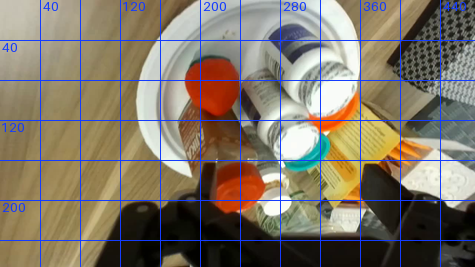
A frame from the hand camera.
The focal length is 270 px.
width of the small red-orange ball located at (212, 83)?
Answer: 1.7 inches
